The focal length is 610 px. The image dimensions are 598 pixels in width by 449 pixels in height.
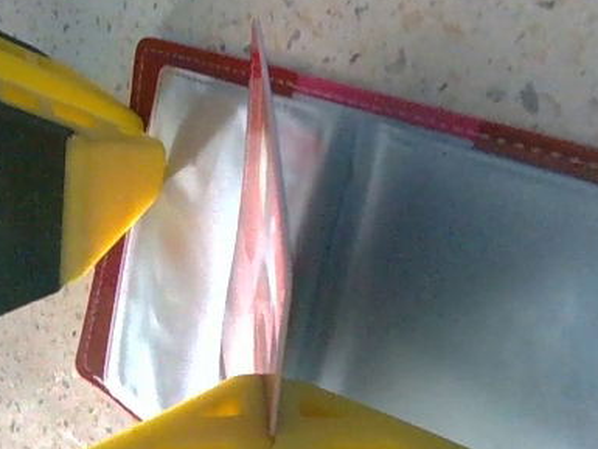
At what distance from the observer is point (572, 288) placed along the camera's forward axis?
0.322 ft

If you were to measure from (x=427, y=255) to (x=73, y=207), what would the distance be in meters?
0.071

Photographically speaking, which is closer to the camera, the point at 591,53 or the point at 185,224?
the point at 591,53

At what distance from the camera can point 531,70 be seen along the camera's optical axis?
105mm

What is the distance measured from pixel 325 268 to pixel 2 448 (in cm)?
18.6

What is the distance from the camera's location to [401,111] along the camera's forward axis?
12.0 centimetres

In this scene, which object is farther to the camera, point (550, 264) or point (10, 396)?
point (10, 396)

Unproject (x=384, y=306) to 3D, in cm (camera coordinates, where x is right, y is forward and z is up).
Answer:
(1.6, 12.0, -1.6)

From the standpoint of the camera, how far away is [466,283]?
109mm

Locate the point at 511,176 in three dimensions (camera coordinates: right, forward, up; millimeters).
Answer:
(36, 106, 8)

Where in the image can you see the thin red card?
(263,241)

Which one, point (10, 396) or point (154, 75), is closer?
point (154, 75)

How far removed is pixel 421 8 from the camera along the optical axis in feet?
0.381

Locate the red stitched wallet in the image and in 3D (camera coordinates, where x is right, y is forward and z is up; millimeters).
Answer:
(573,160), at (45, 101, 11)

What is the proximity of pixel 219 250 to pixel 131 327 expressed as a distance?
1.81 inches

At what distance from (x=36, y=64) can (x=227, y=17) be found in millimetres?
52

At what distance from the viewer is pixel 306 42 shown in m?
0.133

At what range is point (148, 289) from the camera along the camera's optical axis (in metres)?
0.168

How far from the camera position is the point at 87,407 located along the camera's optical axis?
200mm
